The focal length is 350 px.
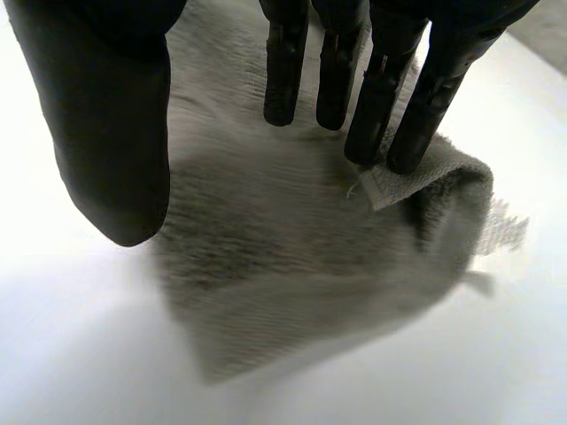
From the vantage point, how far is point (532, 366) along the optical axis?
16.0 centimetres

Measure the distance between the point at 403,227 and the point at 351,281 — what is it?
50 mm

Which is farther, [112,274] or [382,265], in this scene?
[382,265]

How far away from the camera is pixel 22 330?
10.3 centimetres

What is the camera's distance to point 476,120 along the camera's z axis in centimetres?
29.0

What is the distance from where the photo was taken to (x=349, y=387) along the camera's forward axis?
0.414ft

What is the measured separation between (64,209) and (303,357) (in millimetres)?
103

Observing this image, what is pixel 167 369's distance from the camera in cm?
11.0

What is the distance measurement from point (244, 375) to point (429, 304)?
9.2 centimetres

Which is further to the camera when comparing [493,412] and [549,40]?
[549,40]

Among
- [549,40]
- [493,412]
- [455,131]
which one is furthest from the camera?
[549,40]

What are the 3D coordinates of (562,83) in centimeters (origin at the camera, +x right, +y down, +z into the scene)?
(36.8, -16.4, 45.1)

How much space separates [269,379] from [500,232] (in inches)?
6.71

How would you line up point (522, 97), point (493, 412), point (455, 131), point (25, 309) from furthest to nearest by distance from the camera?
point (522, 97), point (455, 131), point (493, 412), point (25, 309)

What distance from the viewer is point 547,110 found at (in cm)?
37.1

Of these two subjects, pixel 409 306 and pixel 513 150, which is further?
pixel 513 150

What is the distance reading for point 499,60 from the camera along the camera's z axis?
418mm

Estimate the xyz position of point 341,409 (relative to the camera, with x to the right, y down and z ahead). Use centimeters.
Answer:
(2.1, 7.0, 12.1)

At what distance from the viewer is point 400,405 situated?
0.422ft

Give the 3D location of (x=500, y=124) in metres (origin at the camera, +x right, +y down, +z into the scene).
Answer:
(0.192, -0.075, 0.303)

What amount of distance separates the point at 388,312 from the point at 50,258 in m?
0.13

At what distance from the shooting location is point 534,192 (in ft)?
0.83

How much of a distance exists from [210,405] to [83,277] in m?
0.06
